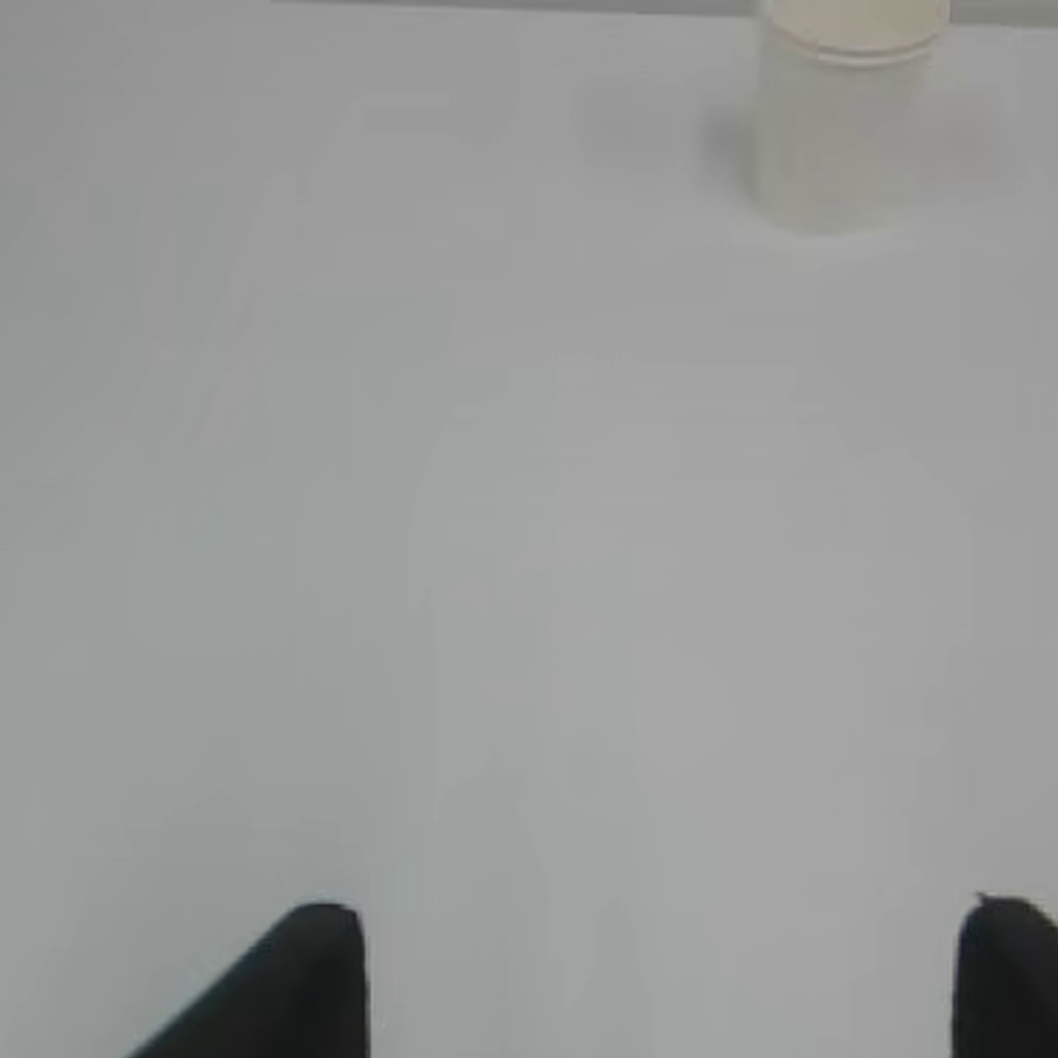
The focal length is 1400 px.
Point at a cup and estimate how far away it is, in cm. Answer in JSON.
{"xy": [848, 64], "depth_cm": 50.9}
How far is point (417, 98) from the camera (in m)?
0.611
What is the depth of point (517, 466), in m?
0.477
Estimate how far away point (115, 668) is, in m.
0.414
